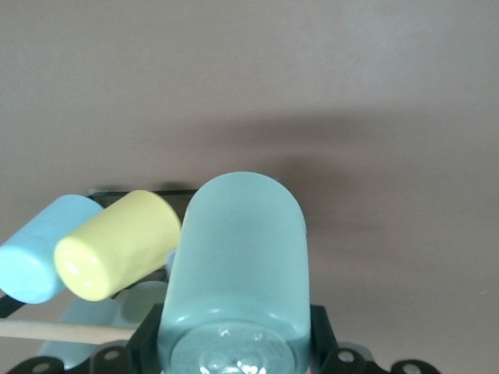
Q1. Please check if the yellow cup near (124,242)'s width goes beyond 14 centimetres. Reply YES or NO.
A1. NO

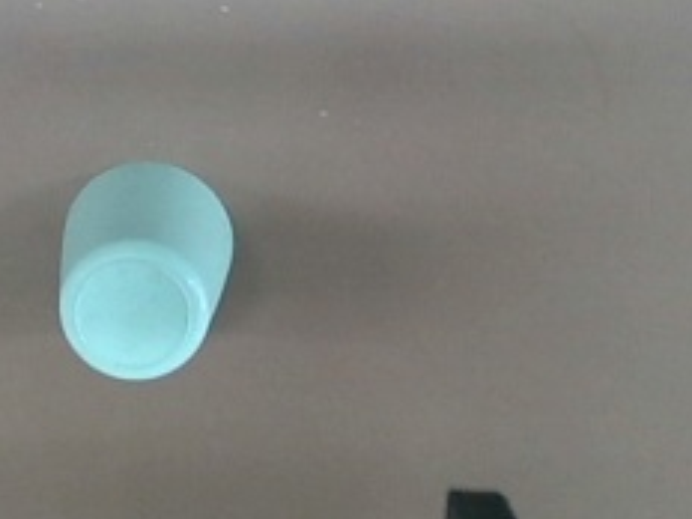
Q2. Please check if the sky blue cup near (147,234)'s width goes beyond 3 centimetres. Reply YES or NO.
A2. YES

